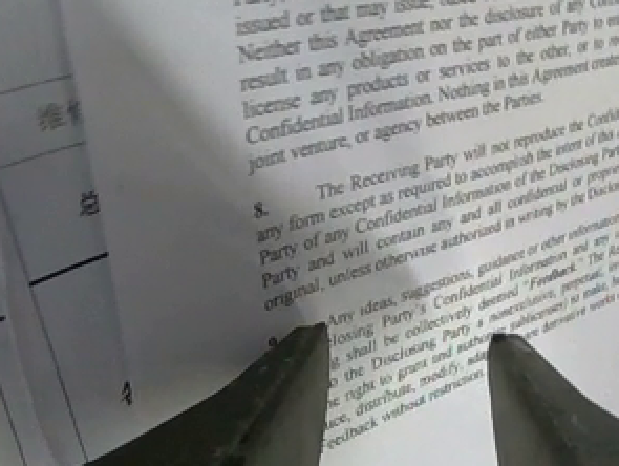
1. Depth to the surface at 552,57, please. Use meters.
0.162 m
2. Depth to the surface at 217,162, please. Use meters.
0.129 m
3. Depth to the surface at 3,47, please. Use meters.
0.108 m
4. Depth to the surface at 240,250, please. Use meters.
0.136 m
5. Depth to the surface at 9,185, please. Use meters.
0.114 m
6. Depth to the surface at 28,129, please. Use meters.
0.113 m
